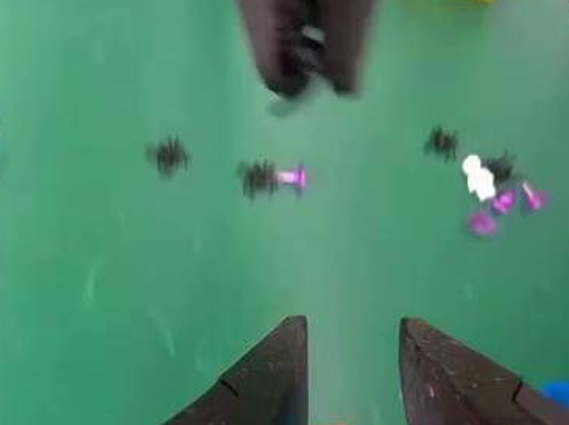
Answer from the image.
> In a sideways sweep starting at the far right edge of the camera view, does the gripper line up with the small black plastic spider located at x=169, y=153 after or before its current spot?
after
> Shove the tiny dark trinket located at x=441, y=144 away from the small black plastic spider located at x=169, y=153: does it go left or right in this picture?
right
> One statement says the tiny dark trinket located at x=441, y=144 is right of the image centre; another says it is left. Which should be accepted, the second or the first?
the first
